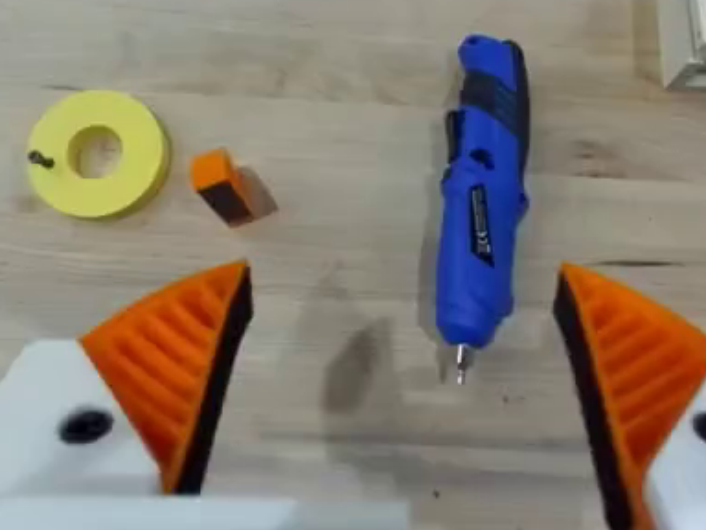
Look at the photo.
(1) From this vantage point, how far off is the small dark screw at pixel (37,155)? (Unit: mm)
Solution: 444 millimeters.
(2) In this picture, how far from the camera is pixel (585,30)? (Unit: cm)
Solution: 46.5 centimeters.
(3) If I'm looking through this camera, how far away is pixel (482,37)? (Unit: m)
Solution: 0.432 meters.
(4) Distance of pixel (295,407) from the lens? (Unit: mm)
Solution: 429 millimeters.
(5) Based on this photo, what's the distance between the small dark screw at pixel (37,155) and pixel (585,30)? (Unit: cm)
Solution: 38.3 centimeters.
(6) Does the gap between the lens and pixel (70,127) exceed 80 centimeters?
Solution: Nope.
